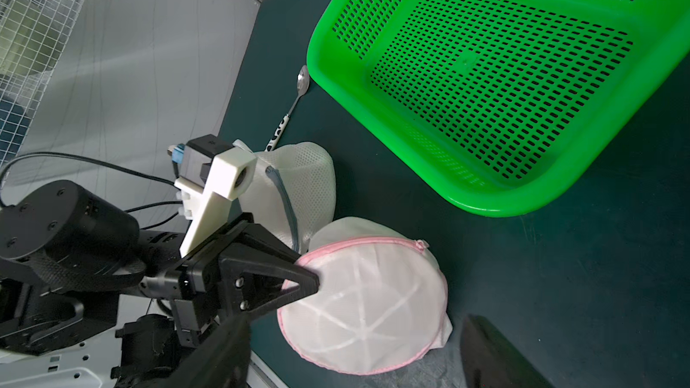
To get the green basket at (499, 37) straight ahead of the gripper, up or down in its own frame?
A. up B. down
A
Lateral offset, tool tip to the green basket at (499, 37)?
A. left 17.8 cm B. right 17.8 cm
B
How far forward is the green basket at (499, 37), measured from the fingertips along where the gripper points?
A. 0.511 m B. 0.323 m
B
